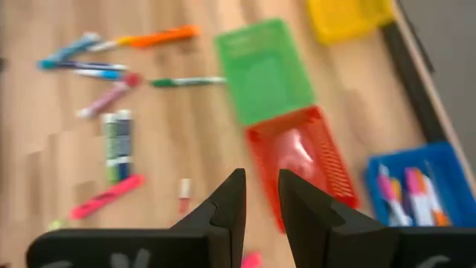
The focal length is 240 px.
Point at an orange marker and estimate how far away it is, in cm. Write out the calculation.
Position in the image: (186, 32)
Endpoints: (130, 43), (197, 29)
Span in pixels = sqrt((197 - 130)**2 + (43 - 29)**2) = 68 px
Real span ~ 13.1 cm
Depth = focal length * real span / span in pixels = 240 * 13.1 / 68 = 46.2 cm
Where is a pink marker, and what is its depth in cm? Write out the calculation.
Position in the image: (131, 80)
Endpoints: (79, 116), (138, 74)
Span in pixels = sqrt((138 - 79)**2 + (116 - 74)**2) = 72 px
Real span ~ 12.5 cm
Depth = focal length * real span / span in pixels = 240 * 12.5 / 72 = 41.7 cm
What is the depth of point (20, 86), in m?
0.46
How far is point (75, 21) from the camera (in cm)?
48.0
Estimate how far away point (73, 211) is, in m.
0.38
